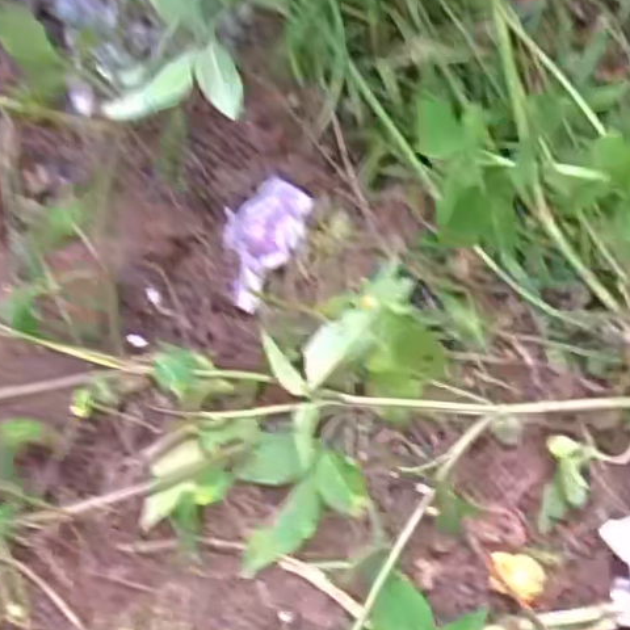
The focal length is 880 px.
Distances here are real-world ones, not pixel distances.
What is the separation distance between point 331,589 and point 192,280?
0.201 m

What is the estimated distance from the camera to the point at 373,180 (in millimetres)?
528

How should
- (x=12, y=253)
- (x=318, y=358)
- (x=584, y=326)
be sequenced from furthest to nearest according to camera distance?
(x=12, y=253) > (x=584, y=326) > (x=318, y=358)

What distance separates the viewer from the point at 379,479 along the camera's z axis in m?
0.468

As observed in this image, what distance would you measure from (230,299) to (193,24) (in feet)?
0.667

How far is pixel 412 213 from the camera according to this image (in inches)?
20.62

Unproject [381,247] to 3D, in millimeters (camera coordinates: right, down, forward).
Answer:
(40, -40, 523)

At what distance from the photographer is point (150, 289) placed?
1.788 feet

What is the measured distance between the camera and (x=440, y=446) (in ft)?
1.572

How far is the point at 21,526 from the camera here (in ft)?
1.517

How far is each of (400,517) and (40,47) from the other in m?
0.398

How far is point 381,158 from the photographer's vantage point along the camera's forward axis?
1.716 ft

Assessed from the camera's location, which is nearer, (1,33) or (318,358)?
(318,358)

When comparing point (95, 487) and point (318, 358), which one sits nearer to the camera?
point (318, 358)

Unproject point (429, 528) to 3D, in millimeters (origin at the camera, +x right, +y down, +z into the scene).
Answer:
(61, 113, 462)

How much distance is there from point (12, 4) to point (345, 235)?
287 millimetres

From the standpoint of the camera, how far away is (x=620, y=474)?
467mm

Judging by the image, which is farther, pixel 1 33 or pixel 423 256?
pixel 1 33

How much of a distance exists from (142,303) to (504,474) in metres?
0.244

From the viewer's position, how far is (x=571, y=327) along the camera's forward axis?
1.647ft

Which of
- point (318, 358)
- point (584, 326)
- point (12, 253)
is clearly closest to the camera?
point (318, 358)

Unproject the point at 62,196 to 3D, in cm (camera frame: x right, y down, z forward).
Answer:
(-16.6, -7.8, 57.7)

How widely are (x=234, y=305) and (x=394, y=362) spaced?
12.0cm
